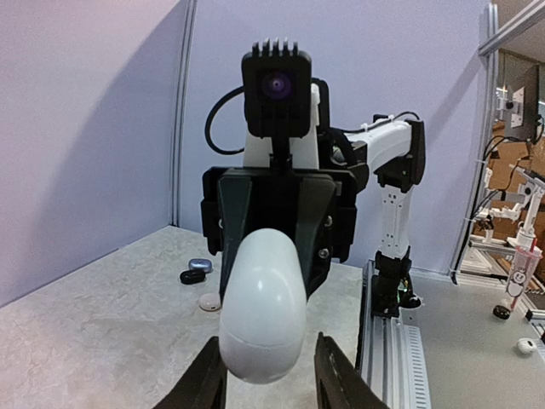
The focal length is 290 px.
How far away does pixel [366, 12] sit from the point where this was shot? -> Its depth is about 73.1 centimeters.
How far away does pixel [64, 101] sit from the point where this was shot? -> Its depth is about 55.0 centimeters.
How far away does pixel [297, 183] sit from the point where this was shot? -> Its depth is about 17.0 centimeters.
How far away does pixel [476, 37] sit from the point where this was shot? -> Its depth is about 63.2 centimeters.
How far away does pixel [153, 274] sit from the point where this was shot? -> Its depth is about 69.0 centimeters.
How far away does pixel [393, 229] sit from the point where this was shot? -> Its depth is about 56.9 centimeters.
